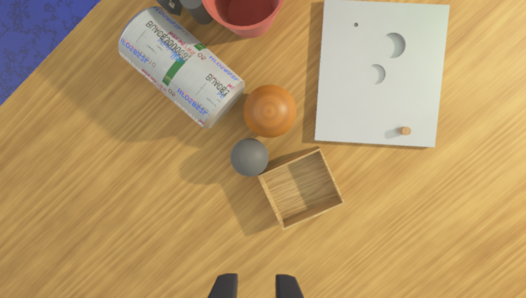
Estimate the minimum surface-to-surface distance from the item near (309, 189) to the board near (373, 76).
0.6 centimetres
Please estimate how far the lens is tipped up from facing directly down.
6°
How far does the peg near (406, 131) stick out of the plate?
1.1 centimetres
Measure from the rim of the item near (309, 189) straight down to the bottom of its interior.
2.4 centimetres
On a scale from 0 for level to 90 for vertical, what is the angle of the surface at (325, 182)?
0°
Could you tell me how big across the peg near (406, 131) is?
0.9 centimetres
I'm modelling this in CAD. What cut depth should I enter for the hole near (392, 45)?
0.7 centimetres
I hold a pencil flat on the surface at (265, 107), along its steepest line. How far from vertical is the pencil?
80°
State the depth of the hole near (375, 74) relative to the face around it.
0.4 centimetres
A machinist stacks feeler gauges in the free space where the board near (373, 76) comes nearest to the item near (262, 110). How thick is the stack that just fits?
2.7 centimetres
